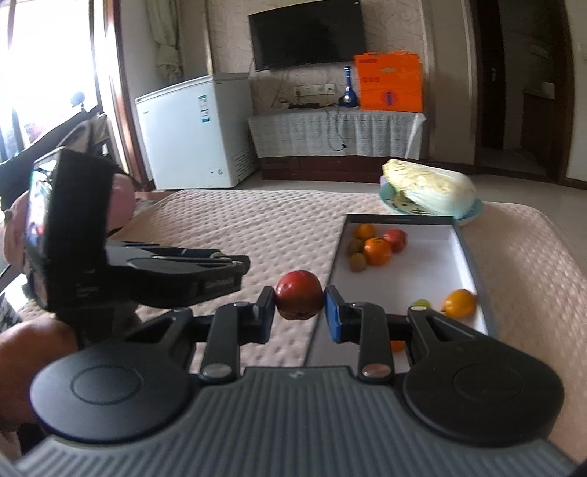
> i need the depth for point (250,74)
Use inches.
82.5 inches
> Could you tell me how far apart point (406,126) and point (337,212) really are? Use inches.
53.0 inches
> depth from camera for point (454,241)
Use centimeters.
36.1 centimeters
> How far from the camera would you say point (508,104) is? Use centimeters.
230.8 centimeters
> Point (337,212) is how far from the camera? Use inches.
20.6 inches
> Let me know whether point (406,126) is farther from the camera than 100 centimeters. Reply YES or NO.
YES
